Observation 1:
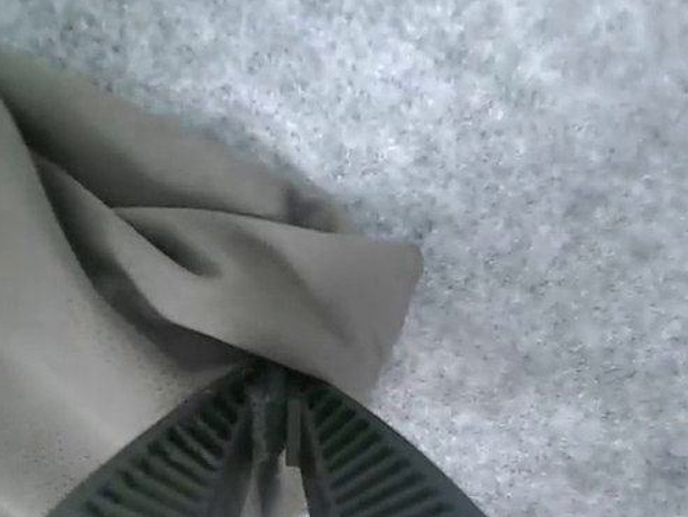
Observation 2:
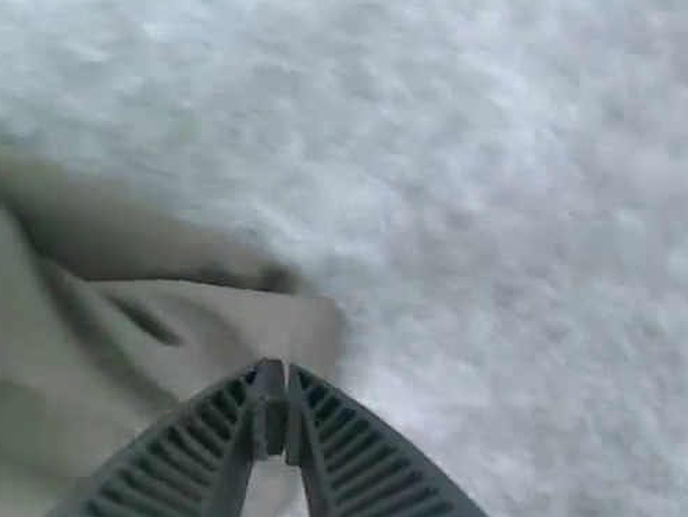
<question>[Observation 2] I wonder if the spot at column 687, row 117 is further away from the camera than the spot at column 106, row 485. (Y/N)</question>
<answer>Y.</answer>
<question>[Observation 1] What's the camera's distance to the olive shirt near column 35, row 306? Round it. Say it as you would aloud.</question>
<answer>Five inches.</answer>
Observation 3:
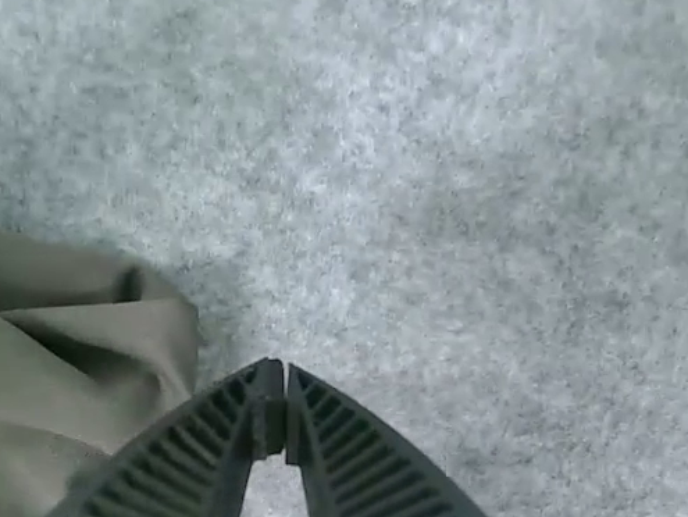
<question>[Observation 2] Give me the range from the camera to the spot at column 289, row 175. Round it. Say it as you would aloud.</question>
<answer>Seven inches.</answer>
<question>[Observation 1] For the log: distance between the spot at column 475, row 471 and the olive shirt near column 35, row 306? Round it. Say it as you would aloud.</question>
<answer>Four inches.</answer>
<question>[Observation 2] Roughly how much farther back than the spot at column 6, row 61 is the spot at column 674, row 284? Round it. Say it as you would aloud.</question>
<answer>One inch.</answer>
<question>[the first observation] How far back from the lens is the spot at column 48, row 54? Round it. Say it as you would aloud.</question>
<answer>Five inches.</answer>
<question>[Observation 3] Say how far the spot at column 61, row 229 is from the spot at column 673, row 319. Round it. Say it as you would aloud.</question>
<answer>Eight inches.</answer>
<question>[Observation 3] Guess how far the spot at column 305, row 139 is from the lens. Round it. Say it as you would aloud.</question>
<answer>Seven inches.</answer>
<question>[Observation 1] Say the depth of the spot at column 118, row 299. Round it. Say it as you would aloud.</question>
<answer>Five inches.</answer>
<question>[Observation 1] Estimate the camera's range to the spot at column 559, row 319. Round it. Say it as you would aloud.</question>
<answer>Six inches.</answer>
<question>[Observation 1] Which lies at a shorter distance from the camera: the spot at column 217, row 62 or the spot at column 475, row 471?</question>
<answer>The spot at column 217, row 62.</answer>
